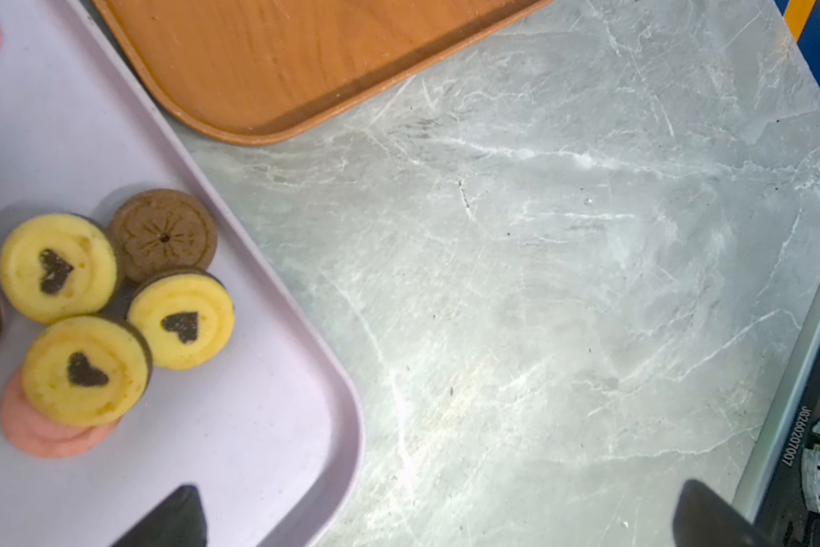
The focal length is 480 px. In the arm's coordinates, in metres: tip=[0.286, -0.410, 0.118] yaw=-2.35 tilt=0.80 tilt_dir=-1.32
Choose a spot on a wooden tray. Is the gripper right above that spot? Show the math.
Wooden tray: at (265, 31)
Where the gripper would land: (320, 429)
Offset right in the image ~ -0.030 m
Offset up in the image ~ 0.142 m
Image right, in the arm's axes = (cos(yaw), sin(yaw)) = (cos(-2.35), sin(-2.35)) = (-0.703, -0.711)
Image up, in the arm's axes = (-sin(yaw), cos(yaw)) = (0.711, -0.703)
Move = offset right * image right + offset up * image up = -0.030 * (-0.703, -0.711) + 0.142 * (0.711, -0.703) = (0.122, -0.078) m
Goal = tip + move = (0.286, -0.410) + (0.122, -0.078) = (0.408, -0.488) m
Length of the move = sqrt(0.122**2 + (-0.078)**2) = 0.145 m
Lined up (within 0.02 m)? 0.145 >= 0.02, so no
